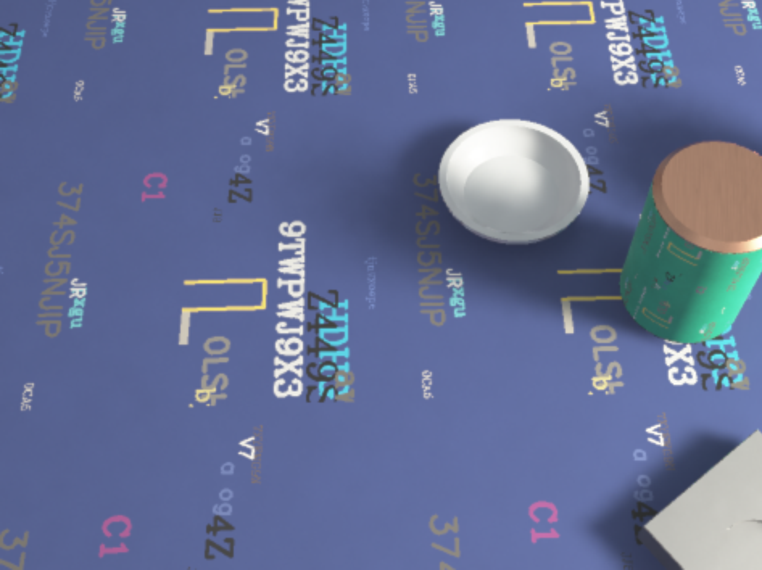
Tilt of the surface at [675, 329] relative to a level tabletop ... 90°
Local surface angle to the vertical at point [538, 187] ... 90°
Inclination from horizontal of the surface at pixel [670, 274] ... 90°
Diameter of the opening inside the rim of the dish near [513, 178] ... 9 cm
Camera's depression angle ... 59°
